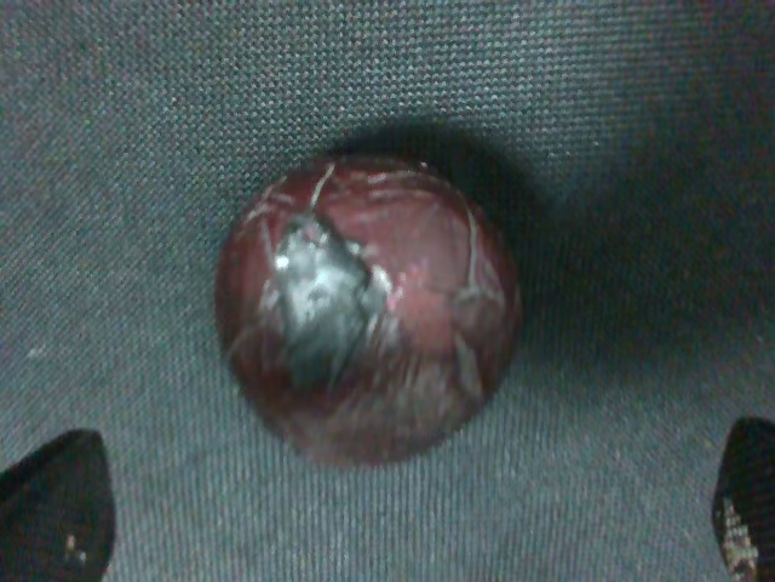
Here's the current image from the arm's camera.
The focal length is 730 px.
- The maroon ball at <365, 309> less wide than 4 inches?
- yes
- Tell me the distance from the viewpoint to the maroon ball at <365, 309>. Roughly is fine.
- roughly 5 inches
